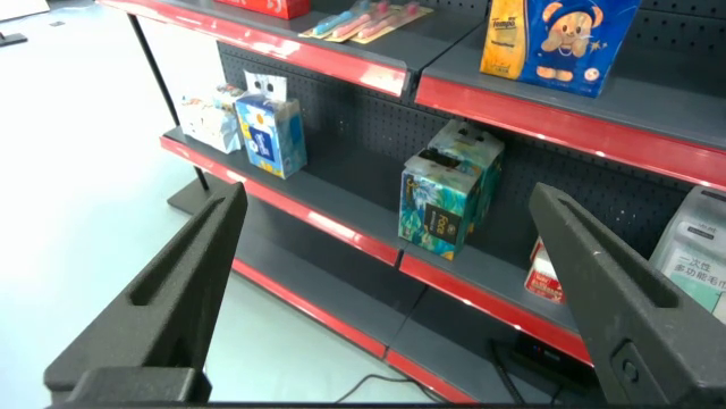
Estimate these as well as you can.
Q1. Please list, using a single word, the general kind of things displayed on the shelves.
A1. Packages

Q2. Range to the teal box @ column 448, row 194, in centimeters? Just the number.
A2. 67.2

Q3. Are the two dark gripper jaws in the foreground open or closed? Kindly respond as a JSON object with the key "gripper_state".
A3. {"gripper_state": "open"}

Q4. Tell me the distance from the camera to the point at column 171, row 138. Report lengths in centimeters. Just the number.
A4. 109.0

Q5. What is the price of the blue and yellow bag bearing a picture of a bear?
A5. The photo cannot show that.

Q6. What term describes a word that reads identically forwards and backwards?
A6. A palindrome.

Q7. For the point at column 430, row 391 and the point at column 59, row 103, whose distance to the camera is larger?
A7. point at column 59, row 103

